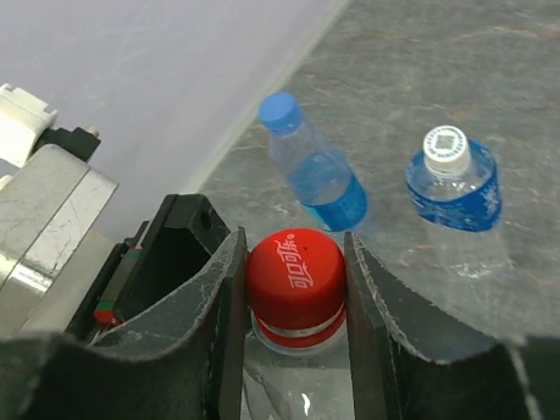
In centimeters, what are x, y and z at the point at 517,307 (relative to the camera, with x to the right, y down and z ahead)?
(22.6, 9.2, 44.7)

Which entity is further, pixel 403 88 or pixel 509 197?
pixel 403 88

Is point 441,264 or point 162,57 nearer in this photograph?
point 441,264

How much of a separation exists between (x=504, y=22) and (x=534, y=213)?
28.4 centimetres

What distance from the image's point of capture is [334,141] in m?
0.624

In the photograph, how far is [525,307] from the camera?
1.458 feet

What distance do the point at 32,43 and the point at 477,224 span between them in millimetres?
482

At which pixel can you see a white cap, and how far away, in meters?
(447, 144), 0.320 meters

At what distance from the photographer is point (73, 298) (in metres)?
0.167

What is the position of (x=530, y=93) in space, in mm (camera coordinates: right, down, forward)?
(297, -138, 541)

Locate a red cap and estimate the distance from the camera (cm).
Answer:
(297, 274), 12.0 cm

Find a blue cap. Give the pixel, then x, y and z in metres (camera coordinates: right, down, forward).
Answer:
(278,112), at (-0.001, -0.077, 0.377)

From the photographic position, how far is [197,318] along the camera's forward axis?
81 mm

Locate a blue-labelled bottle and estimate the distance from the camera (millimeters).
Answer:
(453, 191), 339 millimeters

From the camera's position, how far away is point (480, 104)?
561mm

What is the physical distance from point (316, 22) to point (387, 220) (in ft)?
1.441

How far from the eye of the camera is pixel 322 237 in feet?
0.456

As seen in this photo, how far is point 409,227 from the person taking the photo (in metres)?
0.527

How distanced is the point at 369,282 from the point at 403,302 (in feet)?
0.049

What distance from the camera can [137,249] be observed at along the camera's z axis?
0.612 feet

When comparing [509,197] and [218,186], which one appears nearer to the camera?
[509,197]
